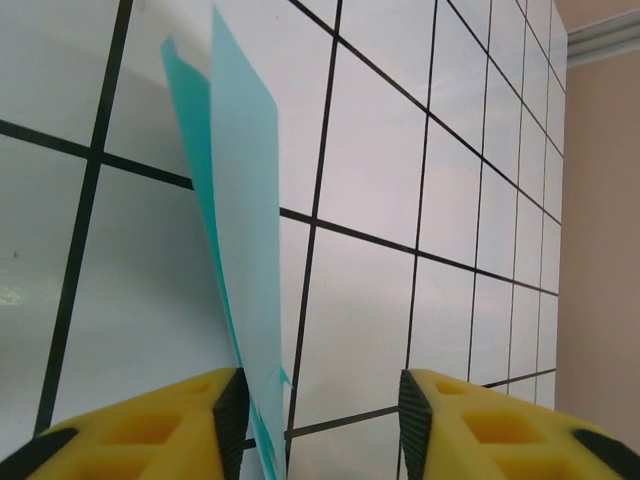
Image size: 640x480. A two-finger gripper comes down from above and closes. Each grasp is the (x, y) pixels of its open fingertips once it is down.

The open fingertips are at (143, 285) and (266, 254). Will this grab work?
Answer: Yes

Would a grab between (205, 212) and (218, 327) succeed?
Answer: No

